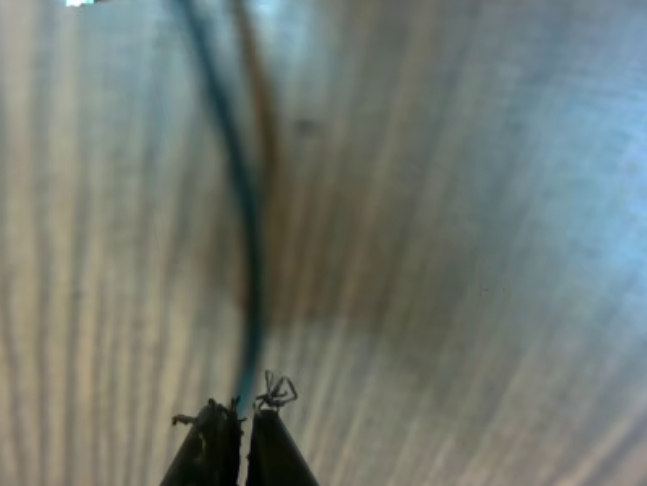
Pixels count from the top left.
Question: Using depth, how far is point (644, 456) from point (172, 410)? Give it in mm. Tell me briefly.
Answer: About 113 mm apart.

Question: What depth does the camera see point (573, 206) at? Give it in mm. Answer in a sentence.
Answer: I'd estimate 102 mm.

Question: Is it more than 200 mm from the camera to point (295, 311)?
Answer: no

